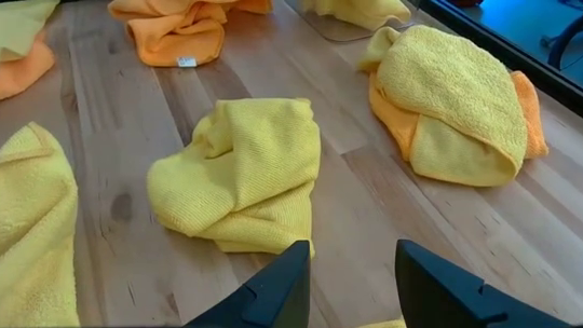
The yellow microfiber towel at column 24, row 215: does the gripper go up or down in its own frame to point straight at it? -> down
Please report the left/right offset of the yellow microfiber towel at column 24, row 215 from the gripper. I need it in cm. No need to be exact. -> 21 cm to the left
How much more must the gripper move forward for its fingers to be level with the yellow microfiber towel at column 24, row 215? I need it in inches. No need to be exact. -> roughly 4 in
